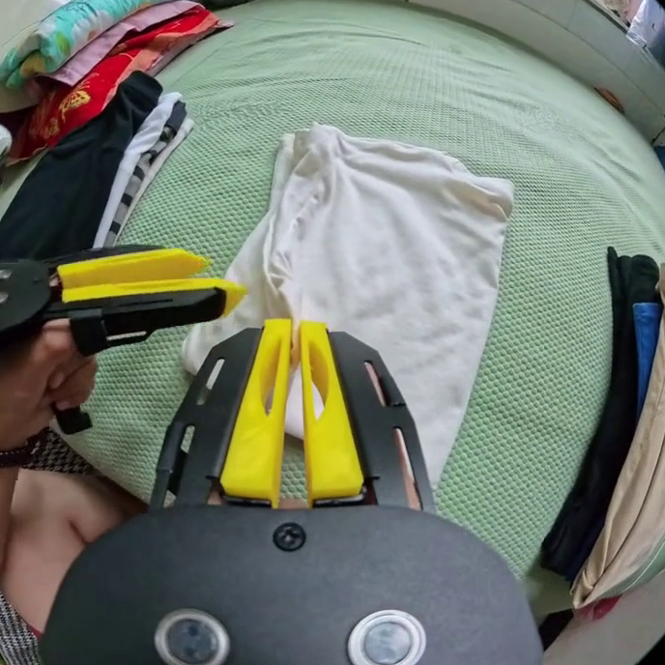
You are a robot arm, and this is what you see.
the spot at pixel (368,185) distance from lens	10.3 in.
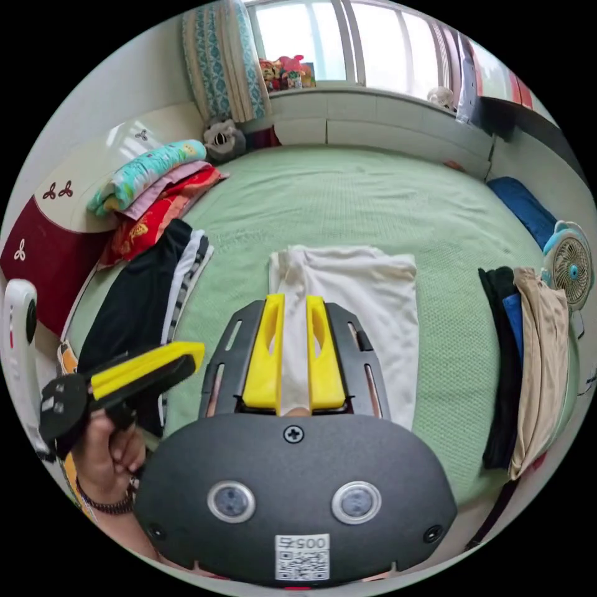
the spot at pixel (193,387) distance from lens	9.0 in.
